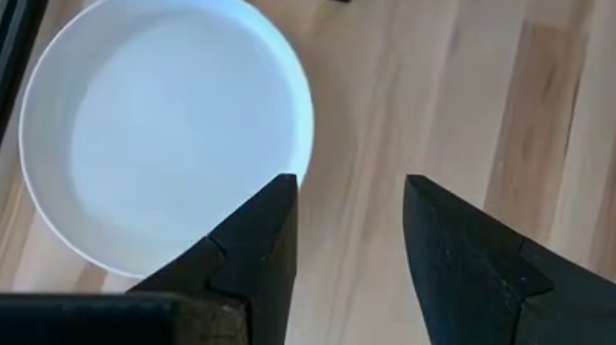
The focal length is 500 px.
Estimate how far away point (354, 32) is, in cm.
33.6
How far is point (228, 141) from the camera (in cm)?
32.8
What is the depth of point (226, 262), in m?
0.066
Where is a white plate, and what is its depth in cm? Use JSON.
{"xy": [166, 121], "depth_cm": 33.2}
